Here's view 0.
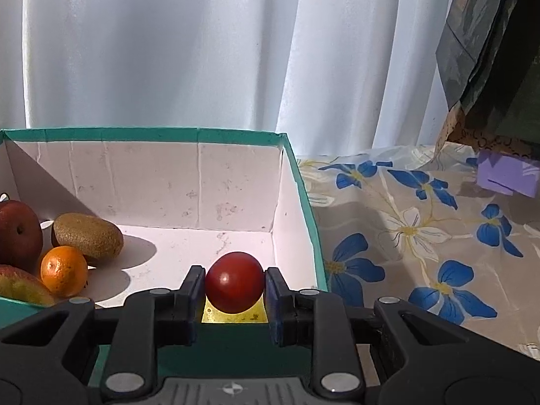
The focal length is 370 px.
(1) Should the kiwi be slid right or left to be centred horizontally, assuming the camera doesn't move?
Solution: Right.
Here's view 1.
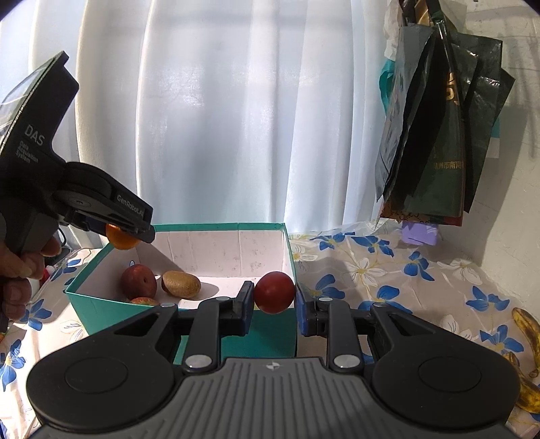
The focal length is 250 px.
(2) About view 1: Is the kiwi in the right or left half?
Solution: Left.
